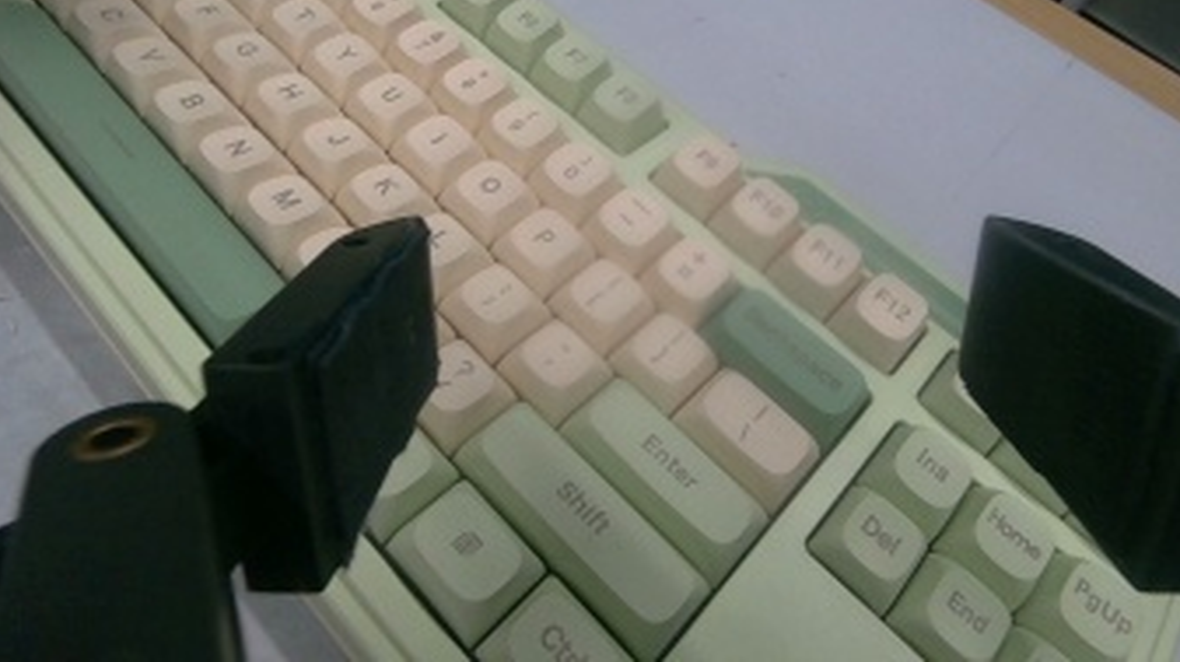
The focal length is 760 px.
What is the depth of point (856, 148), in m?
0.274
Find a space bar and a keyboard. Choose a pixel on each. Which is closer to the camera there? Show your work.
Space bar: pixel (211, 267), depth ≈ 15.1 cm
Keyboard: pixel (236, 71), depth ≈ 18.5 cm
Compare the depths: 15.1 < 18.5
Answer: space bar
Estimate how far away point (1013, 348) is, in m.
0.091
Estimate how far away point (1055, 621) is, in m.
0.141
